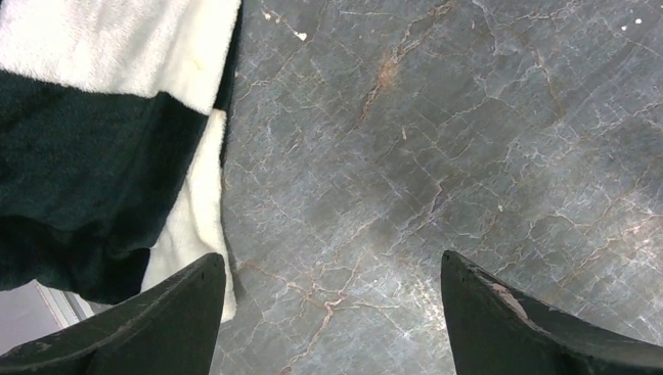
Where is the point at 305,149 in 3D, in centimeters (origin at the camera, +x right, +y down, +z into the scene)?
(-1.6, -2.3, 27.7)

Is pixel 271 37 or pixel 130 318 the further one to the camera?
pixel 271 37

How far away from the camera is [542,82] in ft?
0.811

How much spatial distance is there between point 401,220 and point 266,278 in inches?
3.84

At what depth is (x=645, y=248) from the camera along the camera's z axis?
24.7cm

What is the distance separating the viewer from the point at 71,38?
7.08 inches

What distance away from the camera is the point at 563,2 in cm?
24.0

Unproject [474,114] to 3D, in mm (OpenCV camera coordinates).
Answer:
(82, -42, 256)

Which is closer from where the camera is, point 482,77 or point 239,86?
point 482,77

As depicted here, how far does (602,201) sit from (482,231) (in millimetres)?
68

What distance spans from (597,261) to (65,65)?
0.289 metres

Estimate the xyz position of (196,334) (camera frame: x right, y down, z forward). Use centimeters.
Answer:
(-3.7, 4.0, 11.9)

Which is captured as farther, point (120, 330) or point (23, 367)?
point (120, 330)

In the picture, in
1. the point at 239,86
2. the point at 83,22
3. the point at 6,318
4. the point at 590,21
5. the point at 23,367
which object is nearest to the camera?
the point at 23,367

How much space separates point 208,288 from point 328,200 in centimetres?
15.4

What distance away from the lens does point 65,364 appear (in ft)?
0.211

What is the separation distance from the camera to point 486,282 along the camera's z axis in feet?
0.373

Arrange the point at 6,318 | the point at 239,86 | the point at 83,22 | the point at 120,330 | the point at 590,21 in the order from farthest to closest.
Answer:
the point at 6,318, the point at 239,86, the point at 590,21, the point at 83,22, the point at 120,330

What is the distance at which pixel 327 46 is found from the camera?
26.7 centimetres

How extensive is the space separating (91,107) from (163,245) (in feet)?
0.358

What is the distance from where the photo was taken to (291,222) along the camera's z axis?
28.5 cm

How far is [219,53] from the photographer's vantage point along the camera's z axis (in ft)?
0.831
